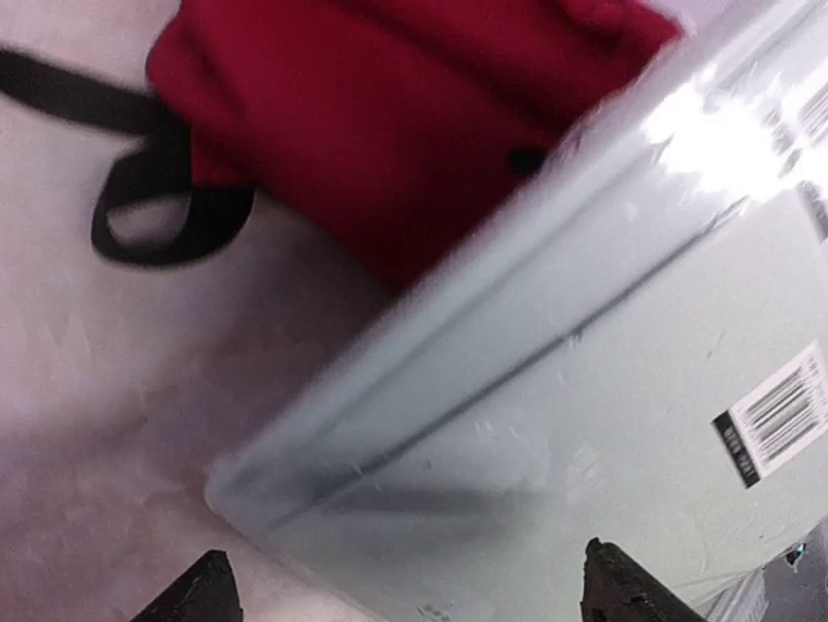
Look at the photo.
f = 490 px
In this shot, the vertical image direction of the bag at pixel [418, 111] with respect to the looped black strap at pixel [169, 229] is up.
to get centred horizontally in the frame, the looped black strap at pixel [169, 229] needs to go right.
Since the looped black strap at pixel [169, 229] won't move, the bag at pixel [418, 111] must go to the left in the image to meet it.
